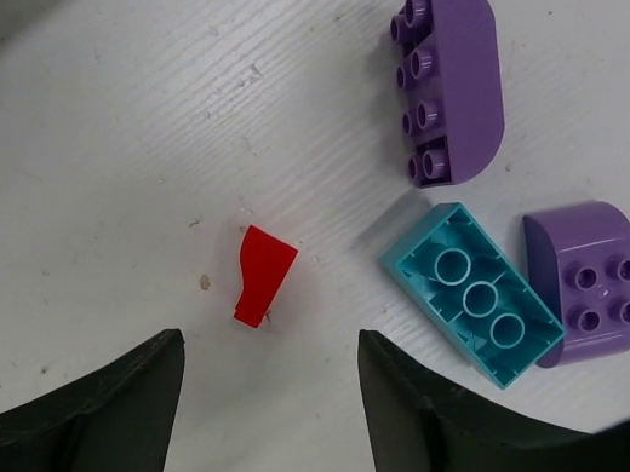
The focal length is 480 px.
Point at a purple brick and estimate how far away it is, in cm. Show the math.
Position in the image: (582, 246)
Opposite edges: (577, 205), (594, 357)
Apparent size = √((594 − 577)² + (357 − 205)²) = 153 px
Real size ≈ 5.9 cm
Depth = focal length × real size ÷ apparent size = 480 × 5.9 ÷ 153 = 18.5 cm
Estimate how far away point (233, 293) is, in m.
0.182
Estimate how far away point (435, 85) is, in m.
0.149
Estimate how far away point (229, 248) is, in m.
0.179
